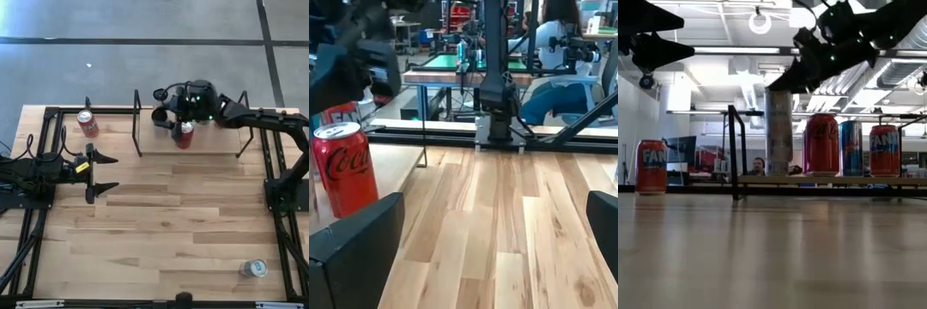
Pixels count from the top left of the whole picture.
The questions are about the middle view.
find the forward offset of the red cola can seen at (347,167) from the fingertips along the approach axis
Reply in plain English. Roughly 21.8 centimetres.
Sideways, where's the red cola can seen at (347,167) compared to the fingertips? Reply in plain English. 16.4 centimetres left, more or less.
